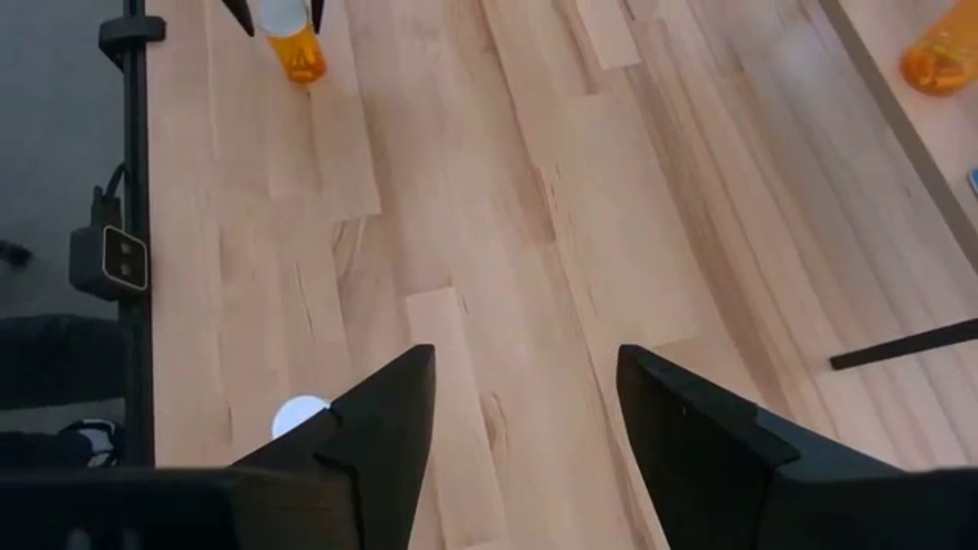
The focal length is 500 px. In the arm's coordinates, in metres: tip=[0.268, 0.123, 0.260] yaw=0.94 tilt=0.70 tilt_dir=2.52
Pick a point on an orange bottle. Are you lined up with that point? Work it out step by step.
Orange bottle: at (286, 23)
Going straight down, the gripper lands at: (504, 426)
Gap right in the picture: about -0.179 m
Gap up in the picture: about 0.318 m
Picture right, in the arm's axes = (cos(yaw), sin(yaw)) = (cos(0.94), sin(0.94)) = (0.590, 0.808)
Picture up, in the arm's axes = (-sin(yaw), cos(yaw)) = (-0.808, 0.590)
Move = gap right * picture right + gap up * picture up = -0.179 * (0.590, 0.808) + 0.318 * (-0.808, 0.590) = (-0.363, 0.043) m
Goal = tip + move = (0.268, 0.123) + (-0.363, 0.043) = (-0.095, 0.166) m
Distance to move = sqrt((-0.363)^2 + 0.043^2) = 0.366 m
Lined up (within 0.02 m)? 0.366 >= 0.02, so no
